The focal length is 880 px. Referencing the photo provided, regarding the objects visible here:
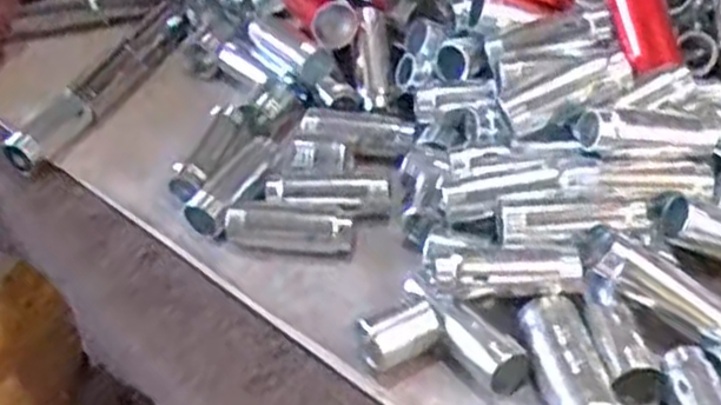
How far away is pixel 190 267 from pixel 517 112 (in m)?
0.194

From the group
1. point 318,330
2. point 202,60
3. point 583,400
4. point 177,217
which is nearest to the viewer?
point 583,400

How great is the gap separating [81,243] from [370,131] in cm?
18.4

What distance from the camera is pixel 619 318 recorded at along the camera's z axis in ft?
1.366

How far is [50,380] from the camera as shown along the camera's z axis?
64.3cm

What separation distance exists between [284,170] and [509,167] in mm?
143

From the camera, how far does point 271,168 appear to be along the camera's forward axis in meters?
0.524

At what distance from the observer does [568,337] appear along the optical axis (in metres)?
0.398

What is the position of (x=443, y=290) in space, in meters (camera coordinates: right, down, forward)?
(0.039, 0.041, 0.414)

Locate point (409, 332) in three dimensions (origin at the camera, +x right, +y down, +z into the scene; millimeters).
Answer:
(23, 61, 414)

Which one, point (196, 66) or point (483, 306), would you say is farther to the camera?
point (196, 66)

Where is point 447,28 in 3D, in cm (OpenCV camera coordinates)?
(5.3, -10.7, 54.4)

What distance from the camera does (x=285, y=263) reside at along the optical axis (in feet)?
1.561

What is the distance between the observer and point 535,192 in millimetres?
445

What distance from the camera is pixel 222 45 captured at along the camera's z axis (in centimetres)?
61.6

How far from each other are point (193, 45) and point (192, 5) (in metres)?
0.046

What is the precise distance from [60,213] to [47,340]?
166mm

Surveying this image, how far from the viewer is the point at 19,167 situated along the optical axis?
21.48 inches

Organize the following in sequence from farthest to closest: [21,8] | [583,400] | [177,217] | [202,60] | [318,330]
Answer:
1. [21,8]
2. [202,60]
3. [177,217]
4. [318,330]
5. [583,400]

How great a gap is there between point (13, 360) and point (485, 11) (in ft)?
1.327

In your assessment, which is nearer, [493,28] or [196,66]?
[493,28]

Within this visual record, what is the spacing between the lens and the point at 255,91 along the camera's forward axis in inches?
22.66
